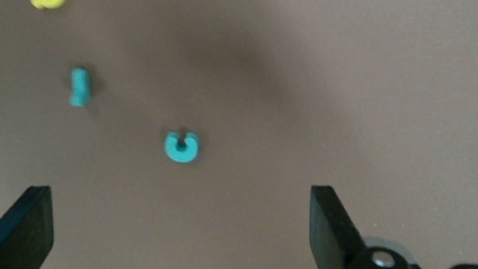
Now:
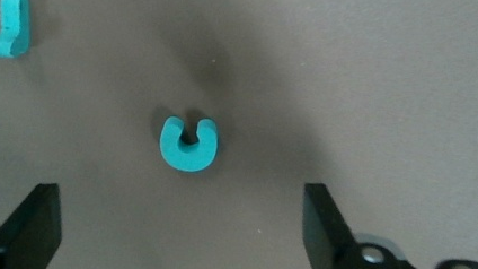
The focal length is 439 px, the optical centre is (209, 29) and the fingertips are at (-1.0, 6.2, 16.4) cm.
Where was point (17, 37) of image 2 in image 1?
[83, 94]
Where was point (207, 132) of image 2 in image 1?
[191, 140]
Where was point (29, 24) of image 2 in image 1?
[89, 85]
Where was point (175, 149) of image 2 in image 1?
[174, 150]
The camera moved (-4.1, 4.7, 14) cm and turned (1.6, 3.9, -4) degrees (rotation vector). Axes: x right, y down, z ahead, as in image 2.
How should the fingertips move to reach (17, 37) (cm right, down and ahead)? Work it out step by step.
Match in image 1: (83, 94)
Lens distortion: small
Corrected for the turn = (83, 94) rotated by (-1.6, -3.9, 4) degrees = (45, 98)
Disparity in y = 98 - 37 = 61 px
Pixels from centre = 98 - 29 = 69 px
Depth = (focal length * move down - pixels from centre * move ahead) / disparity = (439 * 4.7 - 69 * 14) / 61 = (2063.3 - 966) / 61 = 1097.3 / 61 = 18.0 cm
Right of the camera = (x - centre x) * depth / focal length = (17 - 209) * 18.0 / 439 = -7.9 cm
Down from the camera = (y - centre y) * depth / focal length = (37 - 29) * 18.0 / 439 = 0.3 cm
Offset = (right, down, depth) - fingertips = (-7.9, 0.3, 18.0) - (-1.0, 6.2, 16.4) = (-6.9, -5.9, 1.6) cm
Between the fingers? no
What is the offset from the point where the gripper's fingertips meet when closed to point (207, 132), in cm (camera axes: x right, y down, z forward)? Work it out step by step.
Match in image 1: (191, 140)
Lens distortion: small
Corrected for the turn = (191, 140) rotated by (-1.6, -3.9, 4) degrees = (152, 151)
Disparity in x = 152 - 207 = -55 px
Pixels from centre = 152 - 209 = -57 px
Depth = (focal length * move right - pixels from centre * move ahead) / disparity = (439 * (-4.1) - (-57) * 14) / (-55) = (-1799.9 - (-798)) / (-55) = -1001.9 / (-55) = 18.2 cm
Right of the camera = (x - centre x) * depth / focal length = (207 - 209) * 18.2 / 439 = -0.1 cm
Down from the camera = (y - centre y) * depth / focal length = (132 - 29) * 18.2 / 439 = 4.3 cm
Offset = (right, down, depth) - fingertips = (-0.1, 4.3, 18.2) - (-1.0, 6.2, 16.4) = (0.9, -1.9, 1.8) cm
Between the fingers? no
